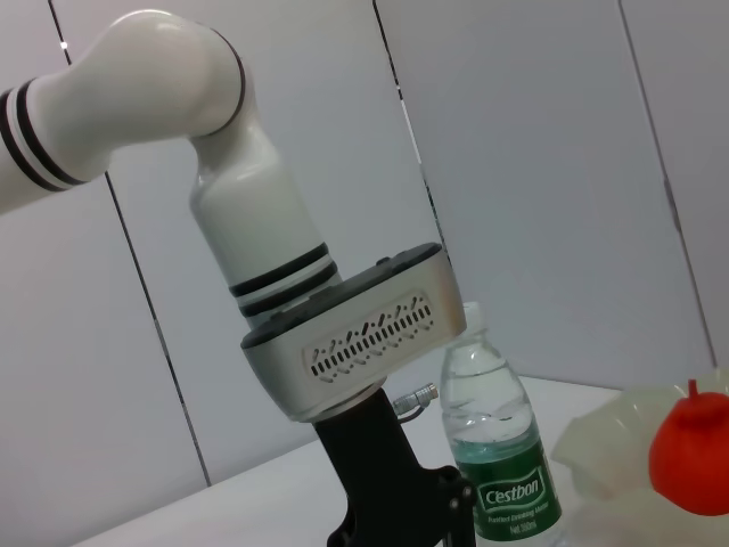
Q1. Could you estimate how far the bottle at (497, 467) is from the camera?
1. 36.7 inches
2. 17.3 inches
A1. 2

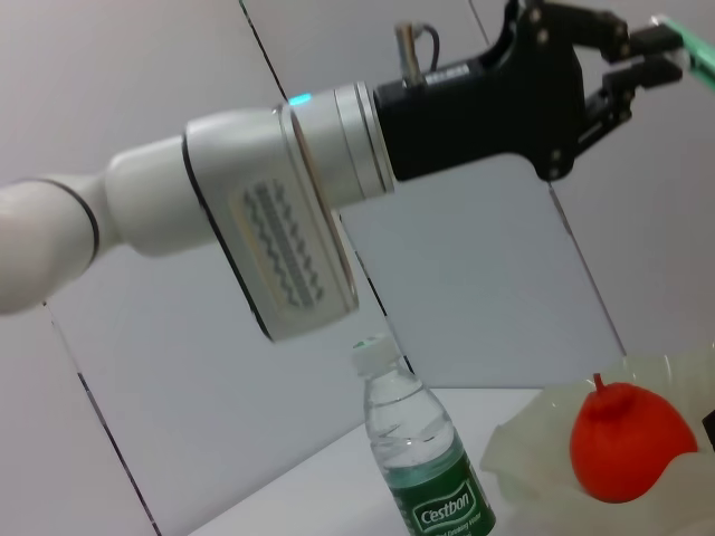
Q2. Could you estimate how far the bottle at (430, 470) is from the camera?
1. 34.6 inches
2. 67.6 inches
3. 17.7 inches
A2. 3

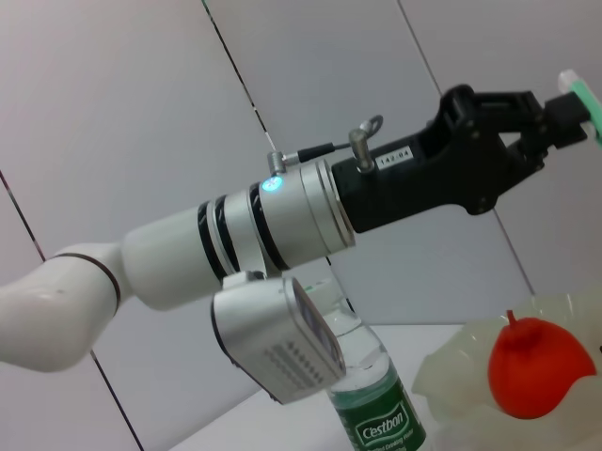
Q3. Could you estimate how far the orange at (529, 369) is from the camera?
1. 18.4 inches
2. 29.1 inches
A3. 1

